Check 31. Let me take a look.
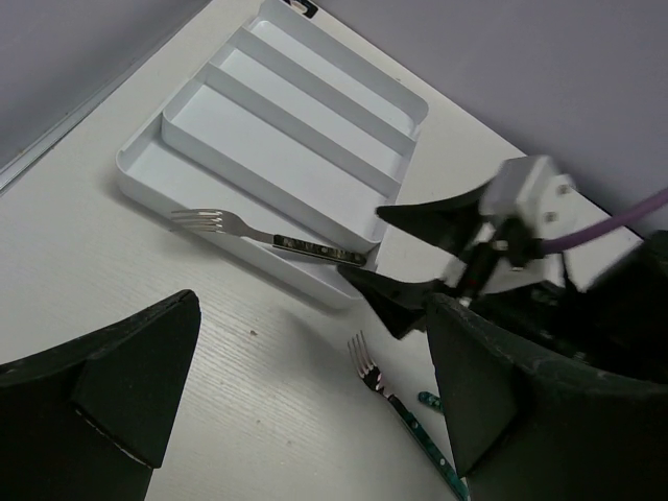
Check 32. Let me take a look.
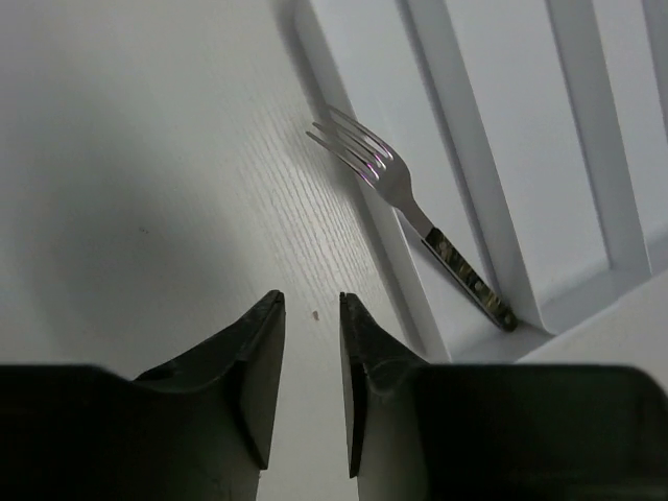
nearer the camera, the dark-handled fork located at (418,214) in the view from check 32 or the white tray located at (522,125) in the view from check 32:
the dark-handled fork
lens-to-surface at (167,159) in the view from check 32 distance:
24.1 cm
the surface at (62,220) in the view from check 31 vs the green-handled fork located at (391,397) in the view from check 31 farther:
the green-handled fork located at (391,397) in the view from check 31
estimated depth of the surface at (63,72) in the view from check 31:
41.1 cm
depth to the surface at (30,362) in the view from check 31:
8.3 cm
